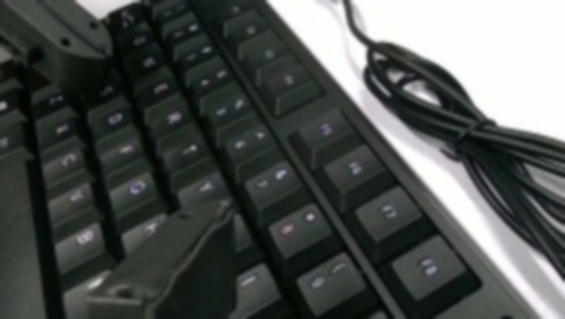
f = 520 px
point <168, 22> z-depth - 23.0 centimeters
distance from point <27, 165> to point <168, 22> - 8.1 centimeters
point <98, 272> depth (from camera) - 15.0 centimeters
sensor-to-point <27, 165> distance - 19.3 centimeters
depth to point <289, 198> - 14.7 centimeters
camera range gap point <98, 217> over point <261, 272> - 3.2 centimeters
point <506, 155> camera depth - 15.2 centimeters
